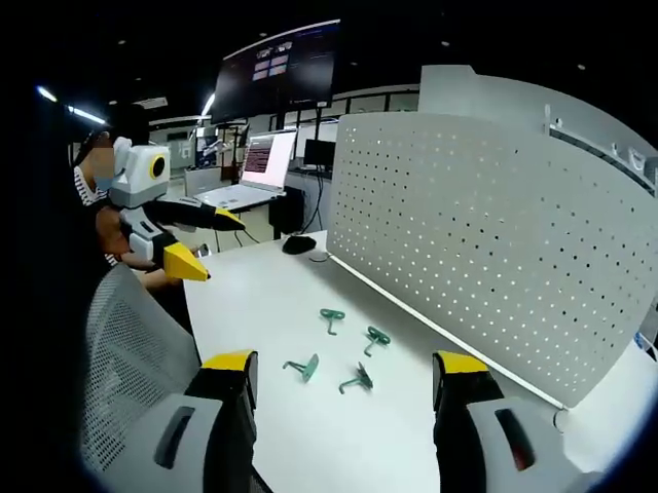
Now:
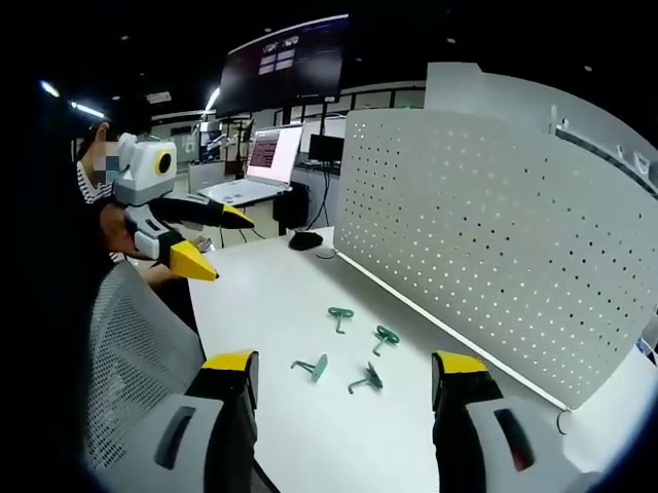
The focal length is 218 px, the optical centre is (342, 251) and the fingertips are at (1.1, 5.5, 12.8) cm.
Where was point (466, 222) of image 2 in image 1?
[455, 222]
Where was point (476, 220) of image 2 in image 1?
[465, 220]
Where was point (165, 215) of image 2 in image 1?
[158, 217]
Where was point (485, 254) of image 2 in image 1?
[475, 253]
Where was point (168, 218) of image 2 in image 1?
[161, 220]
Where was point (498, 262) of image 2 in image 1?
[488, 261]
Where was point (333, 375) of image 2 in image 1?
[325, 375]
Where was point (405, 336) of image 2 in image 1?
[397, 337]
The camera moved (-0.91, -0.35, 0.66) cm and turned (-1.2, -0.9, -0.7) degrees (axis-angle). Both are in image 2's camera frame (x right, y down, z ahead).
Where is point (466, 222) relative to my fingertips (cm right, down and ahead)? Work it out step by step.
In image 1: (455, 222)
Lens distortion: too large to triangulate
Estimated depth ≈ 29.7 cm
Right of the camera ≈ 19.3 cm
Down from the camera ≈ -4.6 cm
Offset = (right, down, depth) - fingertips = (19.3, -4.6, 29.7) - (1.1, 5.5, 12.8) = (18.2, -10.1, 16.9) cm
If I closed now, would that point be between the fingertips? no
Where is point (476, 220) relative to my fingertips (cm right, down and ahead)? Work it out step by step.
In image 1: (465, 220)
Lens distortion: too large to triangulate
Estimated depth ≈ 28.2 cm
Right of the camera ≈ 20.3 cm
Down from the camera ≈ -4.8 cm
Offset = (right, down, depth) - fingertips = (20.3, -4.8, 28.2) - (1.1, 5.5, 12.8) = (19.2, -10.3, 15.4) cm
If I closed now, would that point be between the fingertips? no
